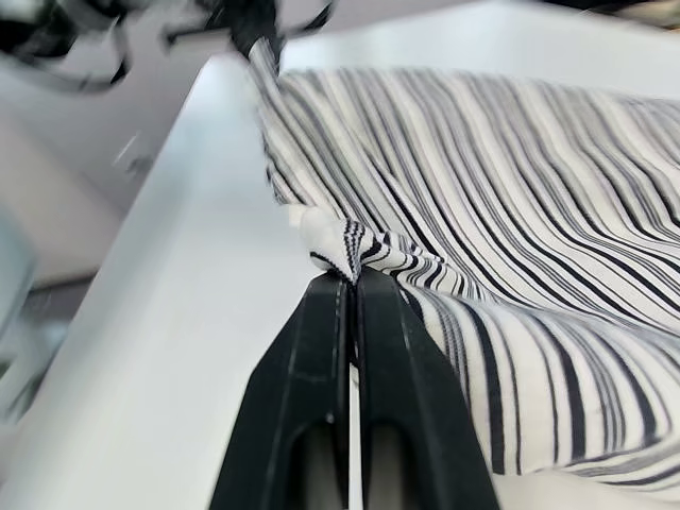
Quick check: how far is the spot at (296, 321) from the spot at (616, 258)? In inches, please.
7.7 in

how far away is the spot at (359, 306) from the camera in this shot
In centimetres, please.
7.2 cm

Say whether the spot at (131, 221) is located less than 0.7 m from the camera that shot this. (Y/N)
Y

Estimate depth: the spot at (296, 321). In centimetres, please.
6.9 cm

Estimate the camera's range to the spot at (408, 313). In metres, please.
0.070 m

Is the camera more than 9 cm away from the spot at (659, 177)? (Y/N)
Y

